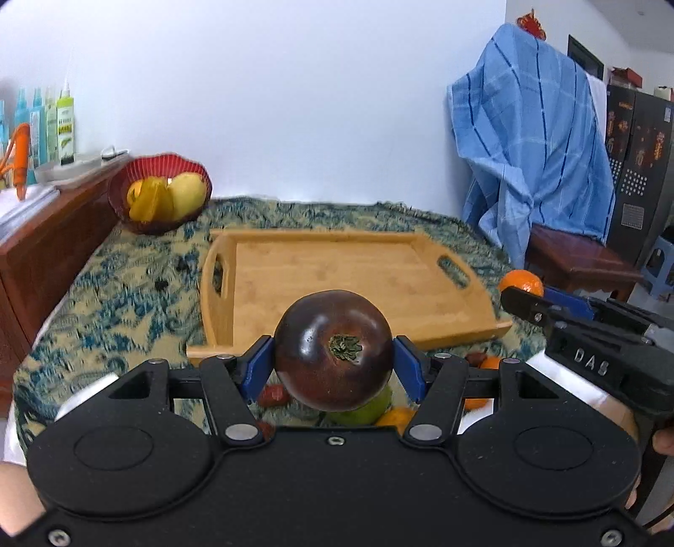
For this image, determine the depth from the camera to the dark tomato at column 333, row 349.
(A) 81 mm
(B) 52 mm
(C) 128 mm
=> (C)
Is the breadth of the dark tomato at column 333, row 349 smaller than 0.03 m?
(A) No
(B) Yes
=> (A)
